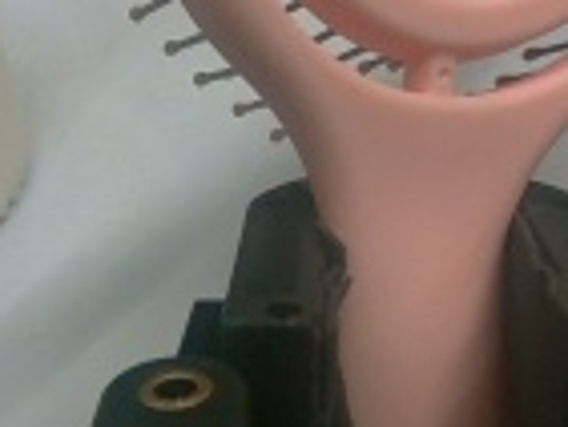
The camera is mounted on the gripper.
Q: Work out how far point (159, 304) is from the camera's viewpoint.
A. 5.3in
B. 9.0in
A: B. 9.0in
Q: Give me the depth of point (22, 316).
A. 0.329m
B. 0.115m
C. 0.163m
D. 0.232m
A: D. 0.232m
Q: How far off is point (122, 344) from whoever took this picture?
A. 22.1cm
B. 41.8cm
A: A. 22.1cm
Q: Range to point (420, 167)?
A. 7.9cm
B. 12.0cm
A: A. 7.9cm
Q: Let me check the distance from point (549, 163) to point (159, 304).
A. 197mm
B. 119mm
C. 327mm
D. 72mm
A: B. 119mm
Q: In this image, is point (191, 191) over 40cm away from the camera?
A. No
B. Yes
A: A. No
